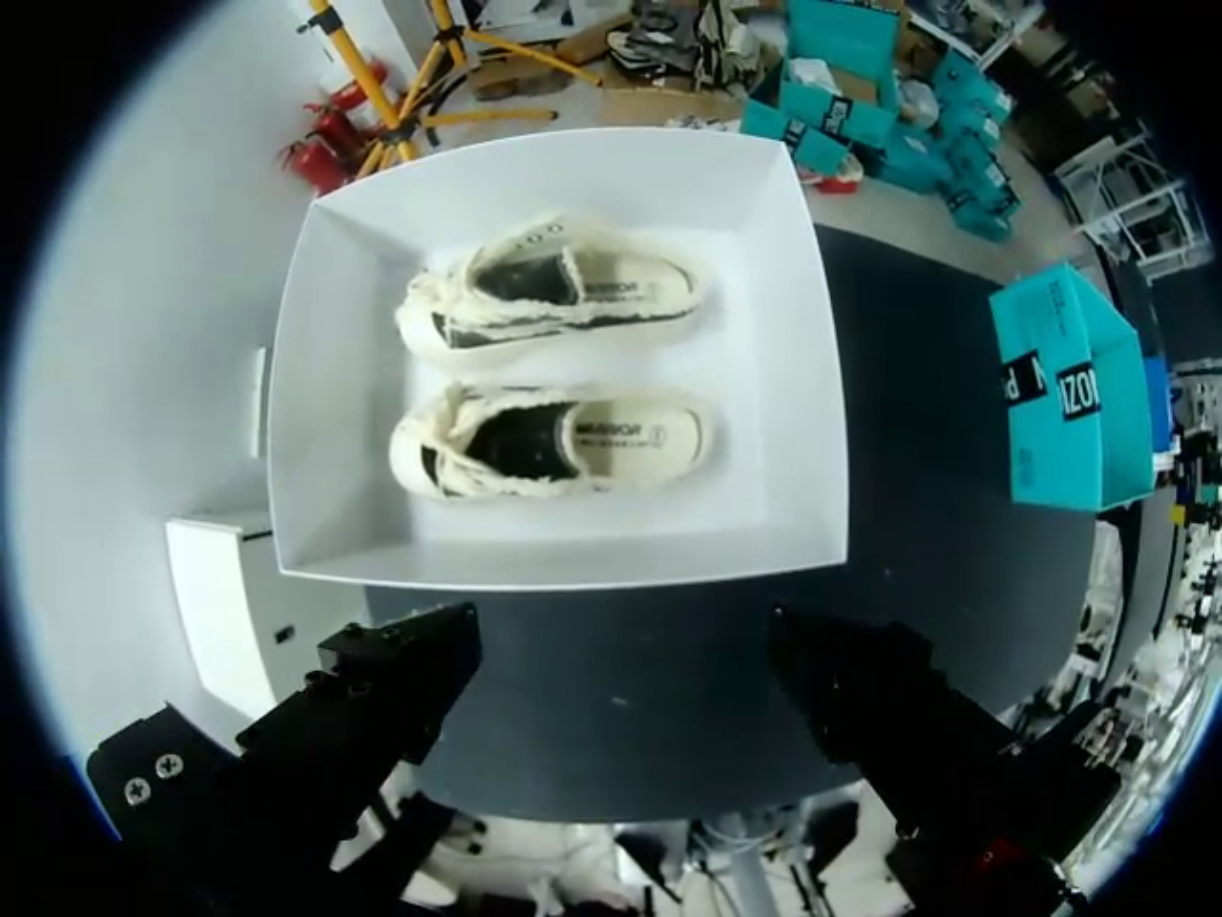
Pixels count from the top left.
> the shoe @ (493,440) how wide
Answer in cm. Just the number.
8.1
